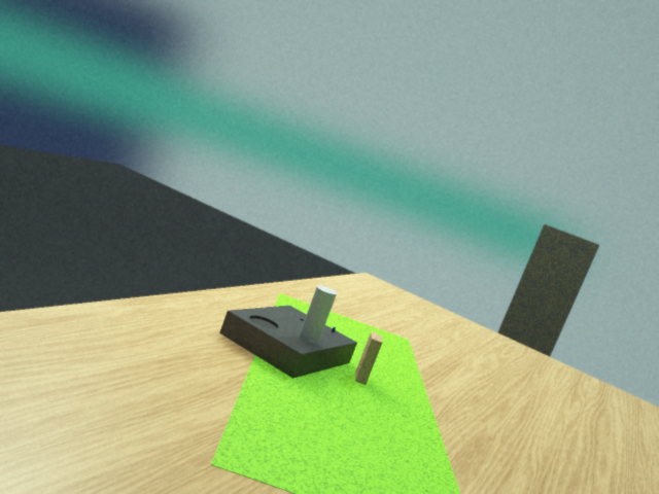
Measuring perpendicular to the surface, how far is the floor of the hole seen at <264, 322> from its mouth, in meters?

0.004

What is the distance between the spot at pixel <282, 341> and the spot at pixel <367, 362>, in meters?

0.106

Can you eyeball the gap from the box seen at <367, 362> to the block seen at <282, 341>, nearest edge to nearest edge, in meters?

0.019

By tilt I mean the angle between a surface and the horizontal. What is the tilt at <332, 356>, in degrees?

90

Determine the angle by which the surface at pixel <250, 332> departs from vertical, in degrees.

0

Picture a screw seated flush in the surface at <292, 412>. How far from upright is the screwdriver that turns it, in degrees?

0

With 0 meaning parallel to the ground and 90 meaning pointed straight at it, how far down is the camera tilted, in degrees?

9

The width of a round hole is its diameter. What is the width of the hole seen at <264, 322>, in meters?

0.035

